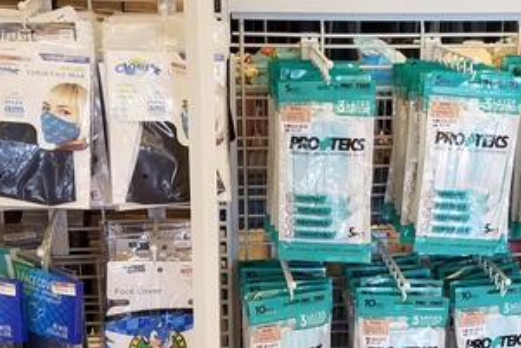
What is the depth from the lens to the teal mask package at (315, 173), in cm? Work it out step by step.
Edge pixels: (308, 61), (308, 261)
Real size parallel to the image plane ≈ 34.3 cm
Apparent size = 261 - 61 = 200 px
Focal length ≈ 1000 px
Distance from the camera = focal length · real size / apparent size = 1000 · 34.3 / 200 = 171.5 cm
